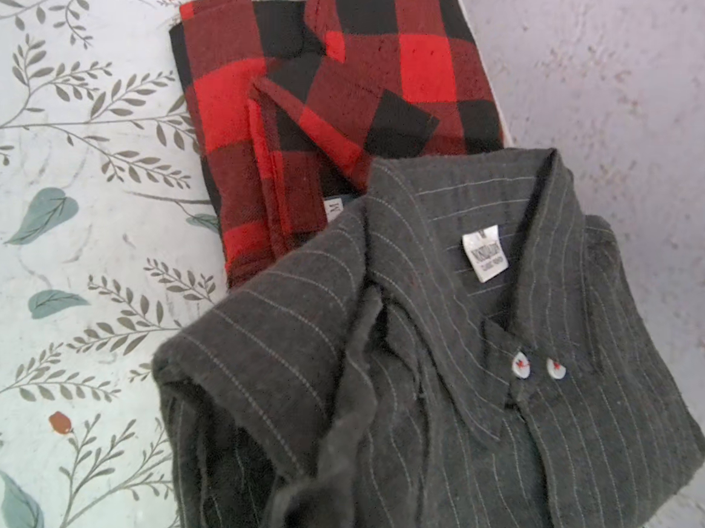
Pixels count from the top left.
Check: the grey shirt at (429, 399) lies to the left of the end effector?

no

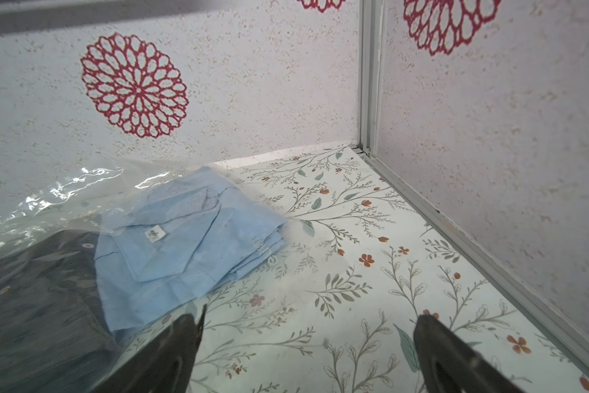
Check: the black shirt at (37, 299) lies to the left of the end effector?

yes

